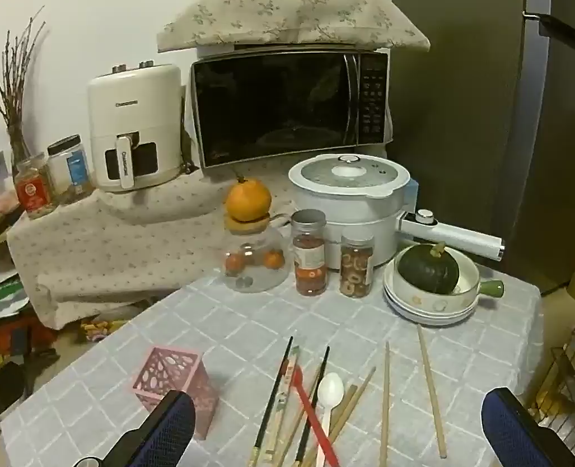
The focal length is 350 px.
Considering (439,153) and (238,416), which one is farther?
(439,153)

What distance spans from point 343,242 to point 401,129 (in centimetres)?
64.9

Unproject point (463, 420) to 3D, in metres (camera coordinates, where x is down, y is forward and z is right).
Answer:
(0.240, 0.357, 0.227)

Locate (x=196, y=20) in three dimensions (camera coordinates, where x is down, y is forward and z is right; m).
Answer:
(-0.416, 0.562, -0.188)

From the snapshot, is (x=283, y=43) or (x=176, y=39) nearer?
(x=176, y=39)

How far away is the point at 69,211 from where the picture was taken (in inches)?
28.67

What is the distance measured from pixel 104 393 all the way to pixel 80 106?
825mm

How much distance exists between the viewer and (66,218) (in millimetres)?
730

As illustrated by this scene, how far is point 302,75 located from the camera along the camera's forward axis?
2.320 ft

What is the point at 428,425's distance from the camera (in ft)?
1.188

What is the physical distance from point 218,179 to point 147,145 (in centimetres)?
19.2

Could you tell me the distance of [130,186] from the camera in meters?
0.712

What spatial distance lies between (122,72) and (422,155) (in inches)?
33.00

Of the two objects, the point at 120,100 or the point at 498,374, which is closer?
the point at 498,374

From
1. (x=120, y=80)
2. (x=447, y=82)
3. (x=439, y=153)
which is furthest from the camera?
(x=439, y=153)

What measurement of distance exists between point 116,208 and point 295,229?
475mm

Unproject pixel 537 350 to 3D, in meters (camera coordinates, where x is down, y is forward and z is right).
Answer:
(0.233, 0.563, 0.532)

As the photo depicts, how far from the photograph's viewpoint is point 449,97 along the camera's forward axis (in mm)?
796

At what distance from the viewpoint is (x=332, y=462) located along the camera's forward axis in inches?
12.96

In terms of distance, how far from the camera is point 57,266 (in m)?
0.758

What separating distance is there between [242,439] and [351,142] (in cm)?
68.2

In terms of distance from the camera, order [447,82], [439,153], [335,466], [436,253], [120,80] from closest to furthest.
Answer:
[335,466], [436,253], [120,80], [447,82], [439,153]

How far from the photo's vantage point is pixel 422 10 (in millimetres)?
796
